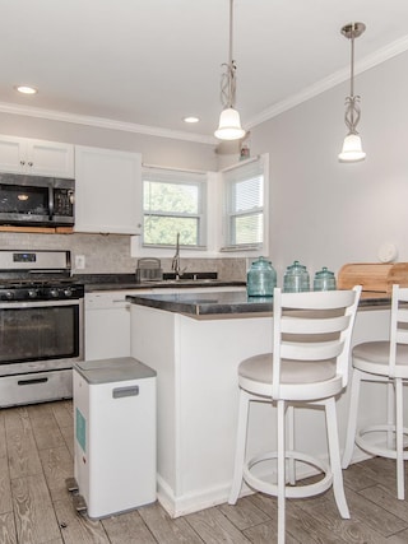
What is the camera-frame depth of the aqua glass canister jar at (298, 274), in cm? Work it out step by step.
Edge pixels: (296, 260), (296, 292)
Actual size across the line of sight ~ 16.4 cm
Apparent size = 292 - 260 = 32 px
Focal length ~ 460 px
Distance = focal length * actual size / apparent size = 460 * 16.4 / 32 = 235.7 cm
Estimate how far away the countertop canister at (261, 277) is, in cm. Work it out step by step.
Edge pixels: (261, 256), (261, 297)
Actual size across the line of sight ~ 20.0 cm
Apparent size = 297 - 256 = 41 px
Distance = focal length * actual size / apparent size = 460 * 20.0 / 41 = 224.4 cm
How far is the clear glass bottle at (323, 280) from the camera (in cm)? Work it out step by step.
Edge pixels: (324, 266), (324, 291)
Actual size across the line of sight ~ 12.7 cm
Apparent size = 291 - 266 = 25 px
Distance = focal length * actual size / apparent size = 460 * 12.7 / 25 = 233.7 cm
